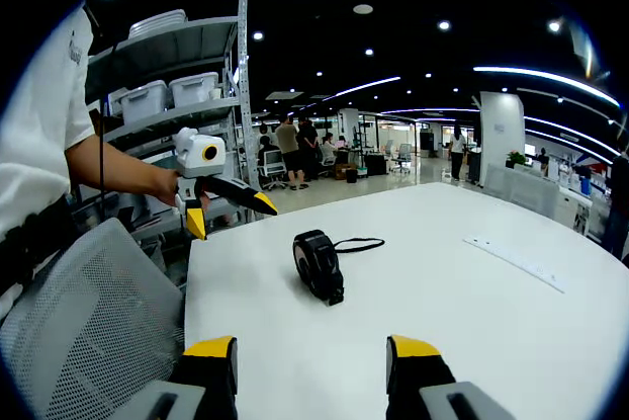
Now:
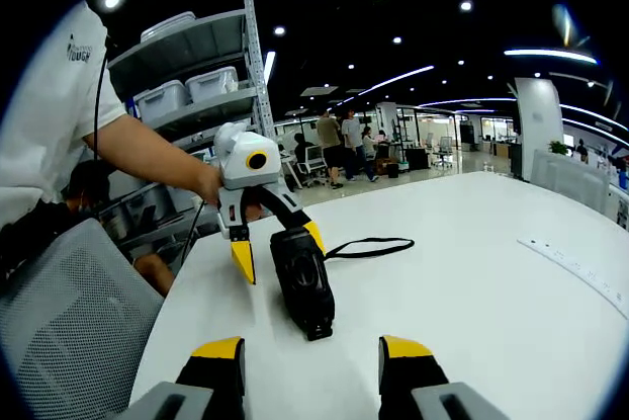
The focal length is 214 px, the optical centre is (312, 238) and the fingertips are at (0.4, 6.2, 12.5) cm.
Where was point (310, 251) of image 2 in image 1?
[330, 245]
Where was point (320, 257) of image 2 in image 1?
[333, 249]
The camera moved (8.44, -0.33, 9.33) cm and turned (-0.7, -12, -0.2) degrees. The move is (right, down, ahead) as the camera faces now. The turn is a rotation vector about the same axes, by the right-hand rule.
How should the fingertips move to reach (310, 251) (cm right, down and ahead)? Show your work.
Same point in image 1: (330, 245)
Lens distortion: small
Corrected for the turn = (330, 245) rotated by (0.7, 12, 0.2) degrees = (377, 243)
Shift in x = 377 − 310 = 67 px
Pixels from centre = 377 − 312 = 65 px
Depth = (focal length × move right − pixels from centre × move ahead) / shift = (214 × 8.44 − 65 × 9.33) / 67 = (1806.16 − 606.45) / 67 = 1199.71 / 67 = 17.9 cm
Right of the camera = (x − centre x) × depth / focal length = (310 − 312) × 17.9 / 214 = -0.2 cm
Down from the camera = (y − centre y) × depth / focal length = (251 − 238) × 17.9 / 214 = 1.1 cm
From the fingertips = (right, down, depth) − fingertips = (-0.2, 1.1, 17.9) − (0.4, 6.2, 12.5) = (-0.6, -5.1, 5.4) cm
Would closing now pinch that exact spot? no
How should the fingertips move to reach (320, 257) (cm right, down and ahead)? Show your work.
Same point in image 1: (333, 249)
Lens distortion: small
Corrected for the turn = (333, 249) rotated by (0.7, 12, 0.2) degrees = (380, 247)
Shift in x = 380 − 320 = 60 px
Pixels from centre = 380 − 312 = 68 px
Depth = (focal length × move right − pixels from centre × move ahead) / shift = (214 × 8.44 − 68 × 9.33) / 60 = (1806.16 − 634.44) / 60 = 1171.72 / 60 = 19.5 cm
Right of the camera = (x − centre x) × depth / focal length = (320 − 312) × 19.5 / 214 = 0.7 cm
Down from the camera = (y − centre y) × depth / focal length = (257 − 238) × 19.5 / 214 = 1.7 cm
From the fingertips = (right, down, depth) − fingertips = (0.7, 1.7, 19.5) − (0.4, 6.2, 12.5) = (0.3, -4.5, 7.0) cm
Would closing now pinch that exact spot? no
